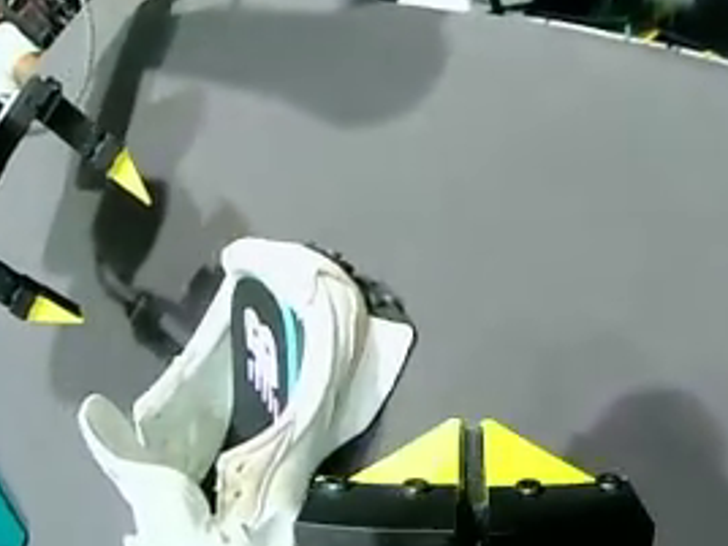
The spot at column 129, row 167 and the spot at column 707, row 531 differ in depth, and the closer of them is the spot at column 707, row 531.
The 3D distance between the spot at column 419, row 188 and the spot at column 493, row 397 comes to 6.3 inches.
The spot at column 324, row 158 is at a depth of 17.9 inches.
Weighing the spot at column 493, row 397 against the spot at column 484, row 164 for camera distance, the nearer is the spot at column 493, row 397.
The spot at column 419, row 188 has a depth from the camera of 16.0 inches.
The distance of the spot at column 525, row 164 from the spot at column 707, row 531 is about 10.4 inches.
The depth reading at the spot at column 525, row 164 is 14.9 inches.
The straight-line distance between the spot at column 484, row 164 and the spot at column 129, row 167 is 9.5 inches.
